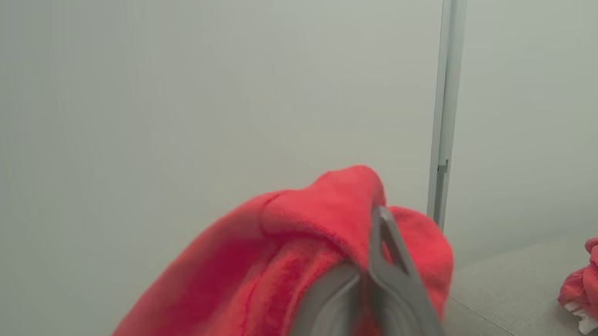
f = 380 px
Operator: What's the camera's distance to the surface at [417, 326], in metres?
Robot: 0.061
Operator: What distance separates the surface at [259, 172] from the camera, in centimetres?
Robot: 72.9
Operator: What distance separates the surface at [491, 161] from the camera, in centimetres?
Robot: 97.6
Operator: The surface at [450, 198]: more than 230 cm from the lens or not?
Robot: no
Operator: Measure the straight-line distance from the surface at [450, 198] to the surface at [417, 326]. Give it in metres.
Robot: 0.970
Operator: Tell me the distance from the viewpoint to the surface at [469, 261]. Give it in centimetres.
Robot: 103.8
